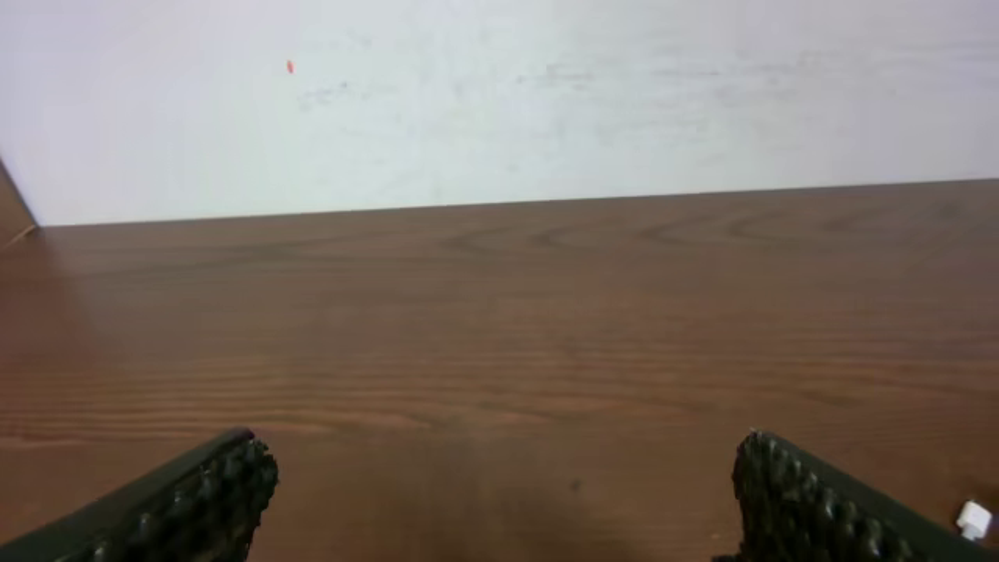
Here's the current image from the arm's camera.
The forward distance from the fingertips along the tool axis to the white plug is 10.2 centimetres.
Relative to the jaws, the side-to-side position of the white plug is 23.3 centimetres right.
According to the wrist camera, the white plug sits relative to the claw's center line at 14.4 centimetres down.
